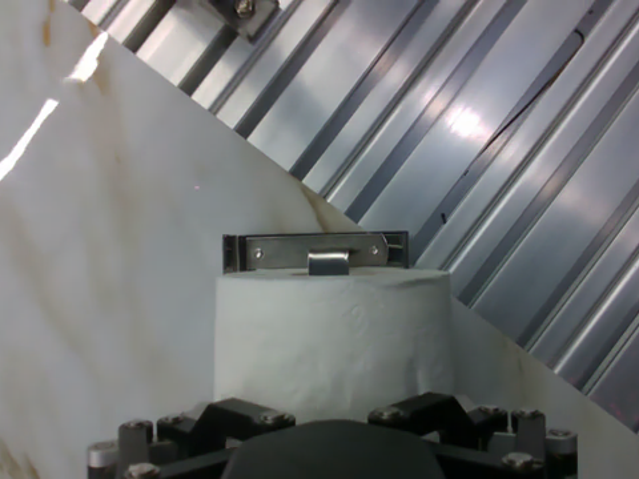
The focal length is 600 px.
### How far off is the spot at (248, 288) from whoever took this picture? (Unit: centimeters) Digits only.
23.4

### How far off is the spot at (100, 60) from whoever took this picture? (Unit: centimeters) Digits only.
34.4

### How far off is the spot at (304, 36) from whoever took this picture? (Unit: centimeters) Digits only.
34.3

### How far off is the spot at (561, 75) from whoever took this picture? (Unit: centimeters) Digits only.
33.6

